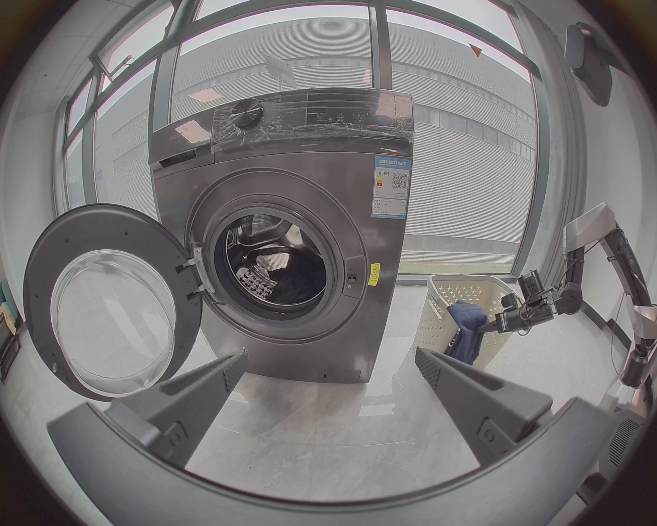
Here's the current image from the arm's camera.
The washing machine at (301, 171) or the point at (482, 248): which one is nearer the camera?
the washing machine at (301, 171)
Find the depth of the point at (173, 277).
32.6 cm
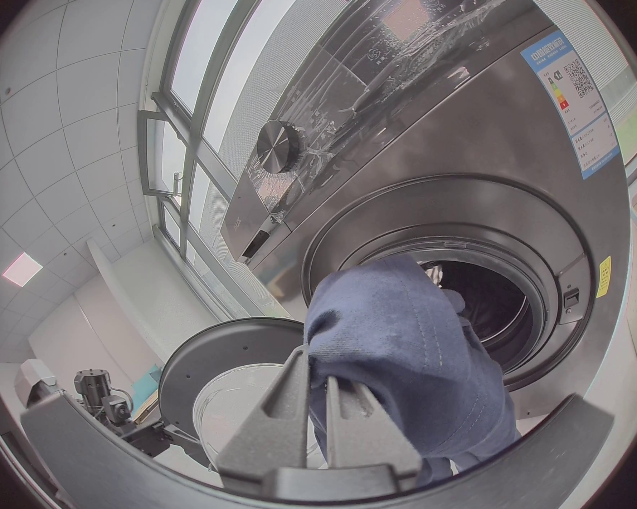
The point at (160, 275) or the point at (191, 172): which one is nearer the camera?
the point at (191, 172)
Find the depth of the point at (214, 215).
187.9 cm
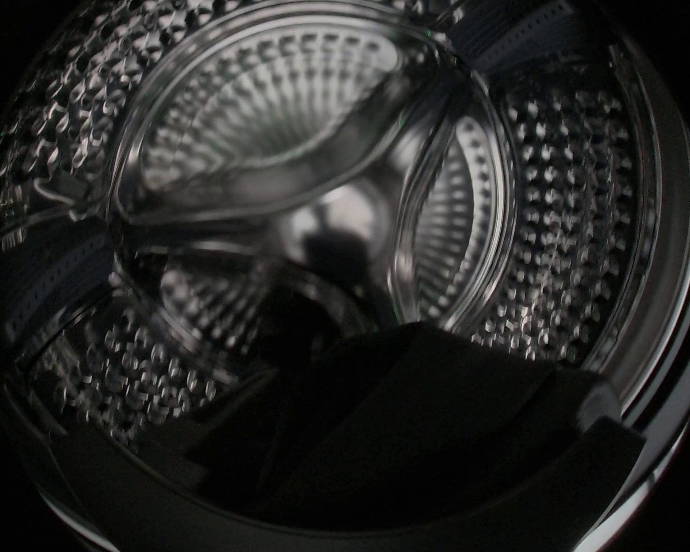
The point at (494, 240) or the point at (465, 306): which one is nearer the camera?
the point at (494, 240)
Find the depth of the point at (487, 130).
15.9 cm
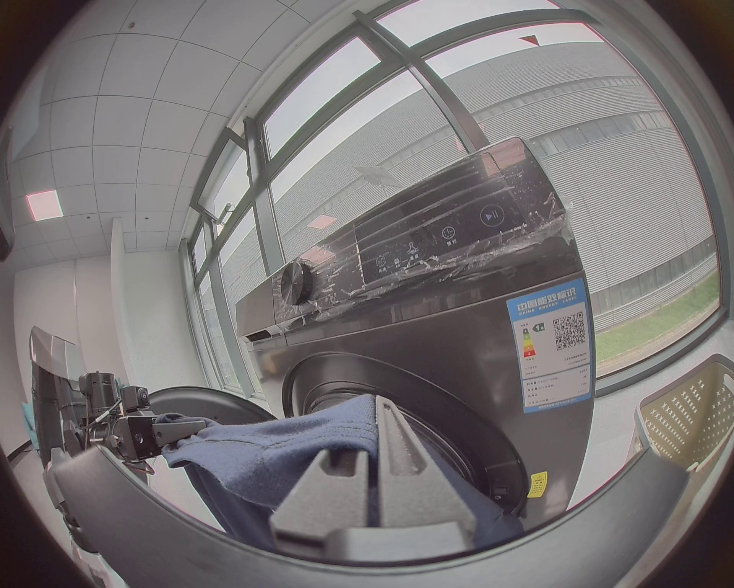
The point at (225, 285) or the point at (323, 129): which one is nearer the camera?
the point at (323, 129)
Find the depth of the point at (315, 344).
26.9 cm
